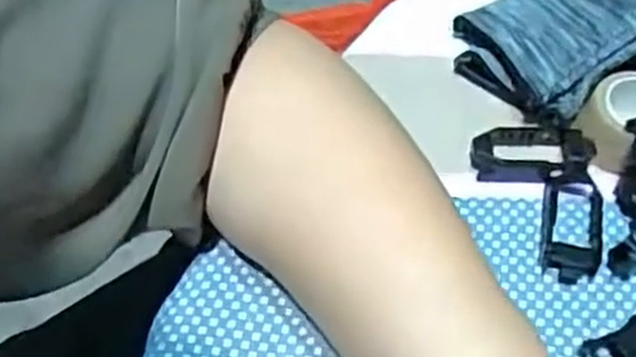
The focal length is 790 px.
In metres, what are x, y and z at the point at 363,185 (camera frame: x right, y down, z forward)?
(0.015, 0.003, 0.263)

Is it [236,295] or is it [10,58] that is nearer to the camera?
[10,58]

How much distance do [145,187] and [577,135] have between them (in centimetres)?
17.9

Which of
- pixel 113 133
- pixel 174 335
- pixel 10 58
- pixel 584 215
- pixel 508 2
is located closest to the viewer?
pixel 10 58

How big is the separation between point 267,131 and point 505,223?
4.34 inches

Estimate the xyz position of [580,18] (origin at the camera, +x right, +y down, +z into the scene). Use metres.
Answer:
(0.120, -0.073, 0.365)

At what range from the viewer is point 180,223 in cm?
28.6

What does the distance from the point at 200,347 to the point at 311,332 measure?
0.041 m

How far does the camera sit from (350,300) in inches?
9.56

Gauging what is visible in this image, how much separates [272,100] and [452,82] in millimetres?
126

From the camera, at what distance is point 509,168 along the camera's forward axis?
33.3 cm

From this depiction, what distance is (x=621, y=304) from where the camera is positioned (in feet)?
0.993

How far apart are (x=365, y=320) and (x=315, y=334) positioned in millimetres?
57

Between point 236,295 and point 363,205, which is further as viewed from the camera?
point 236,295

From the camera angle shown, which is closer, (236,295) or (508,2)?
(236,295)

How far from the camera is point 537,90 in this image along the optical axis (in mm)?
344

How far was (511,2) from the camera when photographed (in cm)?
37.9

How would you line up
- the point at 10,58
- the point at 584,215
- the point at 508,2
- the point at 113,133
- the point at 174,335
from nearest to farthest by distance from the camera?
the point at 10,58 → the point at 113,133 → the point at 174,335 → the point at 584,215 → the point at 508,2

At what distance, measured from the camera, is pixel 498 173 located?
1.090 ft

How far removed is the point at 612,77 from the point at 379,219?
145 millimetres

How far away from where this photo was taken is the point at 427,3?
43.7 cm

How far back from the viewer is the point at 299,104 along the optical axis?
286 mm

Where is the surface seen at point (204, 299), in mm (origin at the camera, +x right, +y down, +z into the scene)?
(-44, 47, 303)
